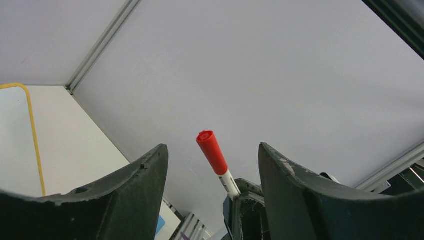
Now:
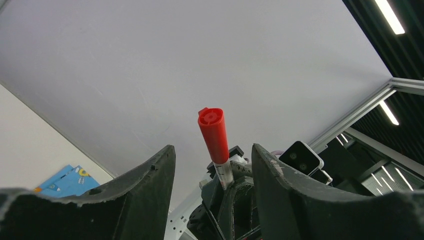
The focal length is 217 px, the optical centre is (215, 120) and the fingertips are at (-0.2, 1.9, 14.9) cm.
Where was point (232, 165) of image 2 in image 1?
[241, 182]
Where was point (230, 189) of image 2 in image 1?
[235, 201]
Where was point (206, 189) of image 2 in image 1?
[224, 206]
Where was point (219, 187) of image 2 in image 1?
[230, 202]
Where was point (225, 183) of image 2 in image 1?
[231, 195]
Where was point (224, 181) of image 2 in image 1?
[229, 193]
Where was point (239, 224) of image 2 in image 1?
[248, 236]
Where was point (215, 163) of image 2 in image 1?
[218, 175]
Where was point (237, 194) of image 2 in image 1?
[242, 207]
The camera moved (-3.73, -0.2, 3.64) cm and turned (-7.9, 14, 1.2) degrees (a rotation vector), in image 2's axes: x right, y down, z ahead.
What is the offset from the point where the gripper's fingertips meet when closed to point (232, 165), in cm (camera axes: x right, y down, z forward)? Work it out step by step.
Same point in image 1: (241, 182)
Lens distortion: small
Without the rotation = (241, 182) rotated by (7.9, -14, -1.2) degrees = (189, 151)
Disparity in x = 189 - 232 = -43 px
Pixels from centre = 189 - 215 = -26 px
Depth = (focal length × move right - pixels from centre × move ahead) / disparity = (217 × (-3.73) - (-26) × 3.64) / (-43) = (-809.41 - (-94.64)) / (-43) = -714.77 / (-43) = 16.6 cm
Right of the camera = (x - centre x) × depth / focal length = (232 - 215) × 16.6 / 217 = 1.3 cm
Down from the camera = (y - centre y) × depth / focal length = (165 - 120) × 16.6 / 217 = 3.4 cm
From the fingertips = (right, down, depth) - fingertips = (1.3, 3.4, 16.6) - (-0.2, 1.9, 14.9) = (1.5, 1.5, 1.7) cm
Between the fingers? no
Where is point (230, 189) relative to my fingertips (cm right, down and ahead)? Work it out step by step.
Same point in image 1: (235, 201)
Lens distortion: small
Without the rotation = (235, 201) rotated by (7.9, -14, -1.2) degrees = (183, 169)
Disparity in x = 183 - 230 = -47 px
Pixels from centre = 183 - 215 = -32 px
Depth = (focal length × move right - pixels from centre × move ahead) / disparity = (217 × (-3.73) - (-32) × 3.64) / (-47) = (-809.41 - (-116.48)) / (-47) = -692.93 / (-47) = 14.7 cm
Right of the camera = (x - centre x) × depth / focal length = (230 - 215) × 14.7 / 217 = 1.0 cm
Down from the camera = (y - centre y) × depth / focal length = (189 - 120) × 14.7 / 217 = 4.7 cm
From the fingertips = (right, down, depth) - fingertips = (1.0, 4.7, 14.7) - (-0.2, 1.9, 14.9) = (1.2, 2.8, -0.2) cm
Between the fingers? maybe
